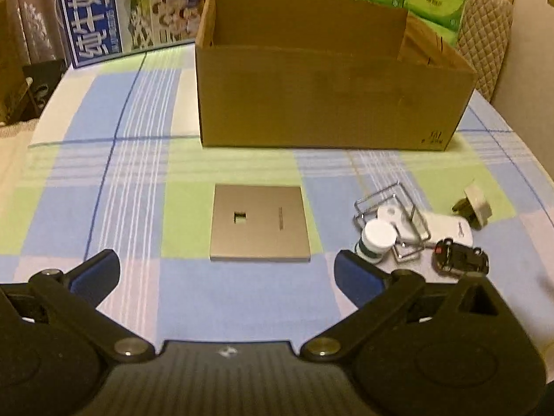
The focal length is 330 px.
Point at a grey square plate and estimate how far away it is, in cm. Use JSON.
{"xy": [261, 222], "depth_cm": 30.1}
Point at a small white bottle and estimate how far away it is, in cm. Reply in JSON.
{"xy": [377, 240], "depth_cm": 25.6}
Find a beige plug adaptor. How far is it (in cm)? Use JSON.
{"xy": [476, 207], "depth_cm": 27.2}
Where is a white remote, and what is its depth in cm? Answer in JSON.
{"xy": [443, 226], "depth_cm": 28.0}
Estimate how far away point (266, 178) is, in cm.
35.3
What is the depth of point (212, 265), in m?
0.277
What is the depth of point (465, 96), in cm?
31.6
